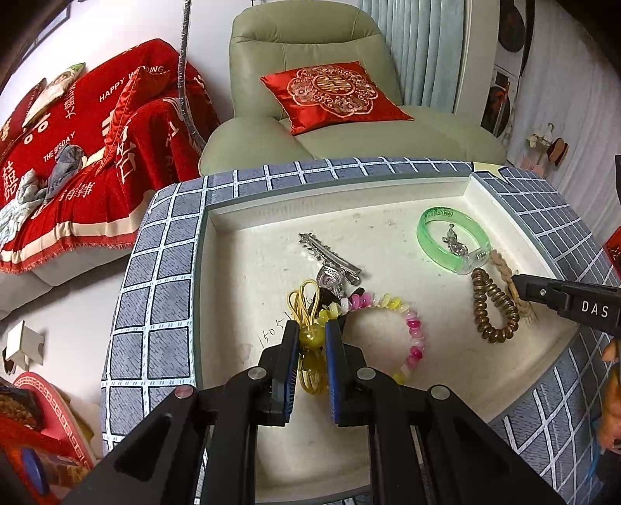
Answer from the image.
(1) What distance is the shallow cream tray at pixel column 388, row 187 from the camera at? Roughly is fine.
Solution: 22 centimetres
(2) what is distance of the small silver charm at pixel column 453, row 242 to the camera
Roughly is fine.
Solution: 19 centimetres
(3) Please determine how far apart the shallow cream tray at pixel column 388, row 187 and the point at column 289, row 471 are. Roughly is fine.
Solution: 24 centimetres
(4) The small silver charm at pixel column 453, row 242 to the point at column 342, row 89, how far? Roughly is fine.
Solution: 72 centimetres
(5) Estimate how far from the lens the white grid at pixel column 155, row 295 is. Roughly is fine.
Solution: 16 centimetres
(6) how far away is the long silver hair clip at pixel column 330, row 256 from the camera in this shot
Roughly is fine.
Solution: 18 centimetres
(7) Between the point at column 154, row 230 and the point at column 289, row 471, which is further from where the shot was taken?
Solution: the point at column 154, row 230
(8) How far does the round amber-yellow bead at pixel column 311, row 336 lie from the point of view of this shot? Roughly is fine.
Solution: 12 centimetres
